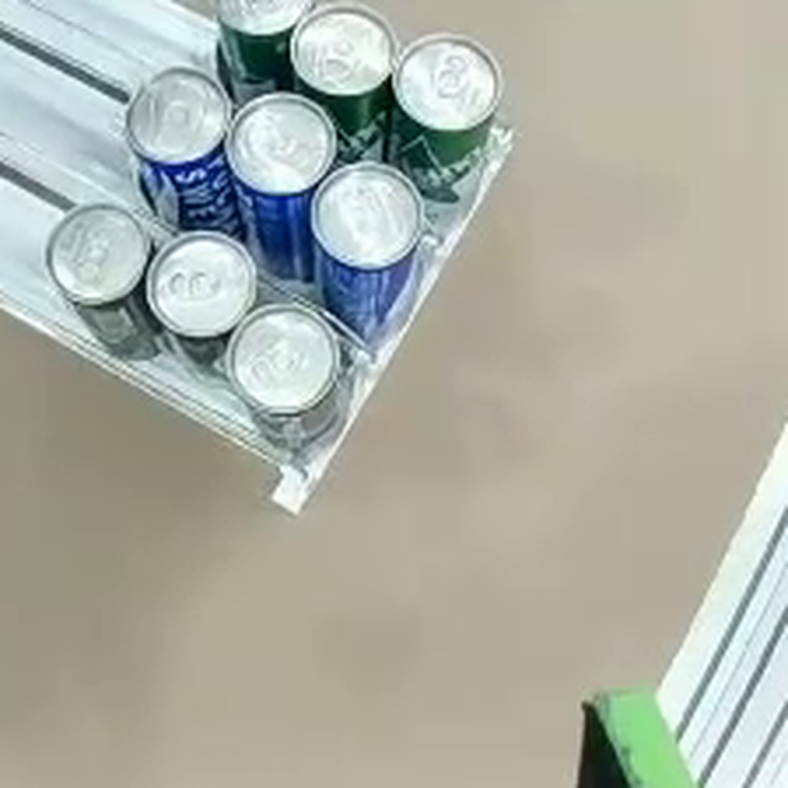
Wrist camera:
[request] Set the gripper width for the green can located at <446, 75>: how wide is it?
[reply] Close to 4.5 centimetres.
